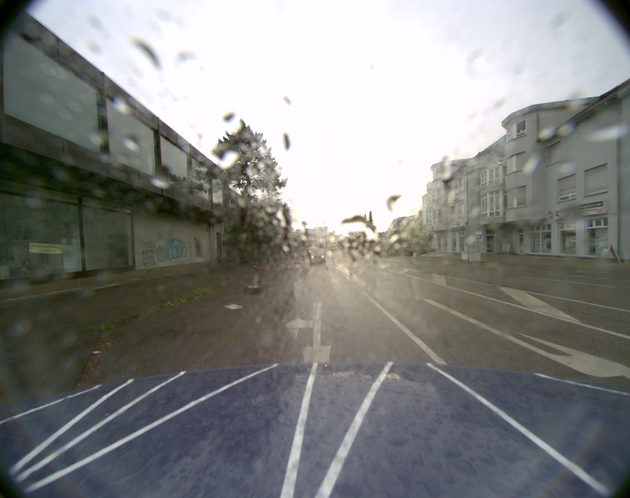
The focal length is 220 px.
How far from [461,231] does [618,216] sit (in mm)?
12918

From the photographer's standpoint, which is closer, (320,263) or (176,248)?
(176,248)

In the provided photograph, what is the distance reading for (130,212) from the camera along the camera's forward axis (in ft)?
32.1

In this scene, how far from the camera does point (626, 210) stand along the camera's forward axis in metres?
12.4

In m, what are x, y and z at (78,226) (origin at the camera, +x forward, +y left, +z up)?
(7.72, 8.29, 0.87)

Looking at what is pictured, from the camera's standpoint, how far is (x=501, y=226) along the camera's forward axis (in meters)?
22.8

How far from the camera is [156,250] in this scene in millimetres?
11384

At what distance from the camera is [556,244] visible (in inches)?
661

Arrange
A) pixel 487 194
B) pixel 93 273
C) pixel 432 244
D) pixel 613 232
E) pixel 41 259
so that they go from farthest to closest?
pixel 432 244, pixel 487 194, pixel 613 232, pixel 93 273, pixel 41 259

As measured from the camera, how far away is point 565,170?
52.1ft

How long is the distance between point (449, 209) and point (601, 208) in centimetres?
1576

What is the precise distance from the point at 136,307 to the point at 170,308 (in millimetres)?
905

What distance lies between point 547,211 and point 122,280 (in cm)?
2809

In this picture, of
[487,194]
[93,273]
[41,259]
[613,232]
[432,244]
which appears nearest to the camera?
[41,259]

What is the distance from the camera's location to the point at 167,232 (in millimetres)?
12261

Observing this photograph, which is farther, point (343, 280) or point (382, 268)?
point (382, 268)

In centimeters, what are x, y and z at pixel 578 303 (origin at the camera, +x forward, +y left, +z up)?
(584, -693, -136)

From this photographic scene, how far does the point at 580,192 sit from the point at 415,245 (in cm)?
2484

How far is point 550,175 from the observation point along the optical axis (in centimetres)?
1716

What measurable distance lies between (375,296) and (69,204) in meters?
11.1

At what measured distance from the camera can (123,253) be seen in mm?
11367

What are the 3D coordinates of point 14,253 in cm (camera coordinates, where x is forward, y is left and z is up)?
(723, 986, -5)
